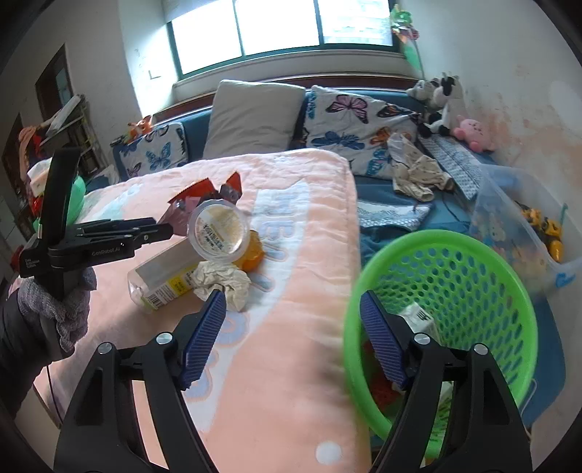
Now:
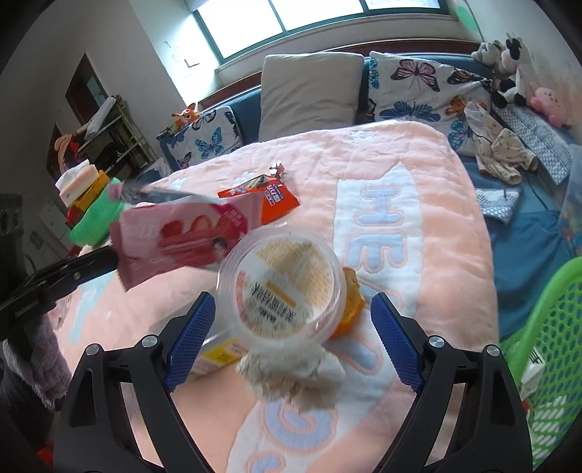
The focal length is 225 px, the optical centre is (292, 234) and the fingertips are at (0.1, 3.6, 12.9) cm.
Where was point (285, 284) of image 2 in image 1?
[219, 227]
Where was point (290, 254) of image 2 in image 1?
[223, 213]
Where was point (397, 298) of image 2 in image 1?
[285, 252]
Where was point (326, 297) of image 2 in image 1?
[239, 238]
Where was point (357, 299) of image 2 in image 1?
[259, 250]
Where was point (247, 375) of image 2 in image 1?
[196, 278]
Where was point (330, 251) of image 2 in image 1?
[243, 215]
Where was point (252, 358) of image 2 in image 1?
[200, 266]
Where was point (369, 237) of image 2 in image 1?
[273, 222]
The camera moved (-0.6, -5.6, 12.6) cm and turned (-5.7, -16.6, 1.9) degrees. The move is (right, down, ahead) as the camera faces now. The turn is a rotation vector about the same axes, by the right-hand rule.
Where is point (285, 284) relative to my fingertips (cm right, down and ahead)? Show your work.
Match in image 1: (219, 227)
Lens distortion: small
With the camera's turn undone = (219, 227) rotated by (5.7, 16.6, -1.9) degrees = (286, 206)
Shift in y = 206 - 284 = -78 px
Pixels from centre = 206 - 234 = -28 px
Depth = (focal length * move down - pixels from centre * move ahead) / shift = (225 * (-5.6) - (-28) * 12.6) / (-78) = (-1260 - (-352.8)) / (-78) = -907.2 / (-78) = 11.6 cm
Right of the camera = (x - centre x) * depth / focal length = (285 - 292) * 11.6 / 225 = -0.4 cm
Down from the camera = (y - centre y) * depth / focal length = (284 - 234) * 11.6 / 225 = 2.6 cm
Offset = (right, down, depth) - fingertips = (-0.4, 2.6, 11.6) - (0.1, 3.6, 12.9) = (-0.5, -1.0, -1.3) cm
Would closing now pinch that exact spot? maybe
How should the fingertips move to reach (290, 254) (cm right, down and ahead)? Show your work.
Match in image 1: (223, 213)
Lens distortion: small
With the camera's turn undone = (223, 213) rotated by (5.7, 16.6, -1.9) degrees = (289, 193)
Shift in y = 193 - 254 = -61 px
Pixels from centre = 193 - 234 = -41 px
Depth = (focal length * move down - pixels from centre * move ahead) / shift = (225 * (-5.6) - (-41) * 12.6) / (-61) = (-1260 - (-516.6)) / (-61) = -743.4 / (-61) = 12.2 cm
Right of the camera = (x - centre x) * depth / focal length = (290 - 292) * 12.2 / 225 = -0.1 cm
Down from the camera = (y - centre y) * depth / focal length = (254 - 234) * 12.2 / 225 = 1.1 cm
Offset = (right, down, depth) - fingertips = (-0.1, 1.1, 12.2) - (0.1, 3.6, 12.9) = (-0.2, -2.5, -0.7) cm
Would closing now pinch that exact spot? no
